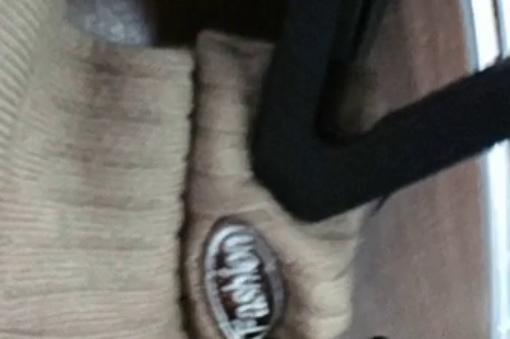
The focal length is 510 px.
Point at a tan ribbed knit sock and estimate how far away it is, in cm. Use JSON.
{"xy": [3, 152], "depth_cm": 6.2}
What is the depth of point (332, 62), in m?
0.074
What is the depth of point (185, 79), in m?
0.082
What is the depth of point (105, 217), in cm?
7.3
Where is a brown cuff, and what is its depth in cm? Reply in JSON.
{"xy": [265, 273], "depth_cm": 8.6}
